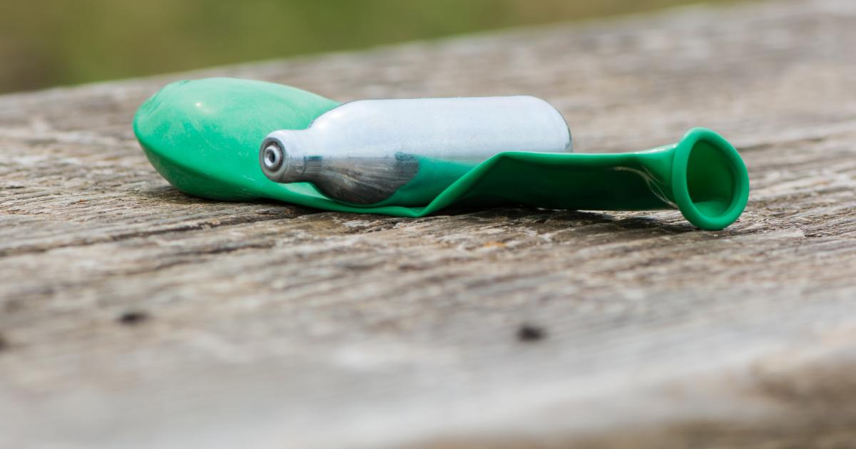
which bigger the silver metal canister at (407, 145) vs the green balloon at (548, 180): The green balloon
width across the balloon mouth at (709, 179): 0.020 m
width of the silver metal canister at (407, 145) in scene: 0.021 m
the green balloon at (548, 180) z distance from camera: 0.309 m
